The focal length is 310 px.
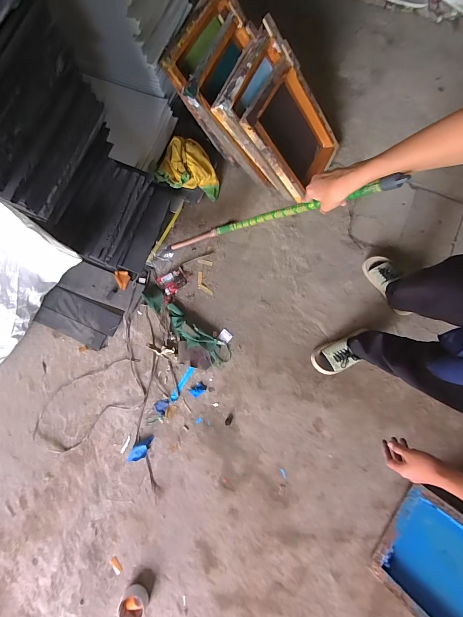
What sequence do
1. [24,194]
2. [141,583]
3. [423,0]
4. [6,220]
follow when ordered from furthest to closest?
[423,0]
[141,583]
[6,220]
[24,194]

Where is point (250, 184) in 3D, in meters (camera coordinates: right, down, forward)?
(0.079, -0.522, 1.251)

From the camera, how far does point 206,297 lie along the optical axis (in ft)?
3.881

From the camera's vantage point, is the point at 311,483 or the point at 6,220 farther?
the point at 311,483

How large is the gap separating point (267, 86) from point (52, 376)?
4.189 ft

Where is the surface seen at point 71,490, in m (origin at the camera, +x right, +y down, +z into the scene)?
(-0.543, 0.613, 1.103)

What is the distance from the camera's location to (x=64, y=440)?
112.9cm

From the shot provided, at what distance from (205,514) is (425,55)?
2.149 metres

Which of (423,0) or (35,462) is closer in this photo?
(35,462)

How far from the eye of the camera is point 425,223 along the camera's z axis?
4.042 ft

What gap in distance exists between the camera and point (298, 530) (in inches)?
41.37

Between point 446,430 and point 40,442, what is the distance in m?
1.418

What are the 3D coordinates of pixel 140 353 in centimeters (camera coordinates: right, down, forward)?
(-33.5, 16.2, 116.1)

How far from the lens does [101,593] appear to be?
1060mm

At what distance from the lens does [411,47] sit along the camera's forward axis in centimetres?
136.7

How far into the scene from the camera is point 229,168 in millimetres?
1230

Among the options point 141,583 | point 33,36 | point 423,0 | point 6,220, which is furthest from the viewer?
point 423,0

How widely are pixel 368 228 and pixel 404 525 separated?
1.033 meters

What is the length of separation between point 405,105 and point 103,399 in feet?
5.906

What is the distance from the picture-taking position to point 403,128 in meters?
1.377

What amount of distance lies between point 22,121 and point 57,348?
2.797 feet

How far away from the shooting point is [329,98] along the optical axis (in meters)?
1.372

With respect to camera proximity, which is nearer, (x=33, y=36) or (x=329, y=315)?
(x=33, y=36)
